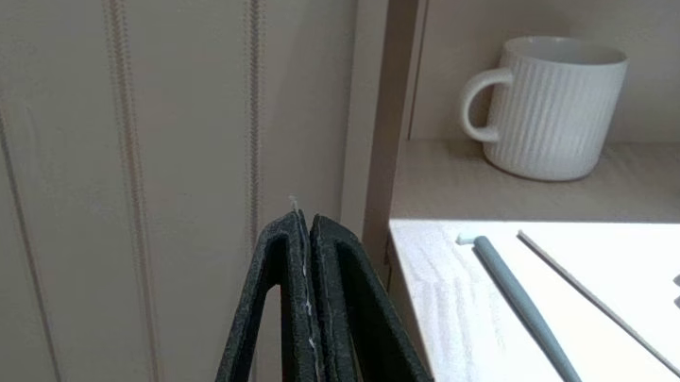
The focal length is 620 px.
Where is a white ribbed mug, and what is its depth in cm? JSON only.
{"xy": [556, 79], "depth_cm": 47.7}
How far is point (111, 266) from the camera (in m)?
0.681
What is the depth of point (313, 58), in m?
0.558
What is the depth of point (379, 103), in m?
0.404
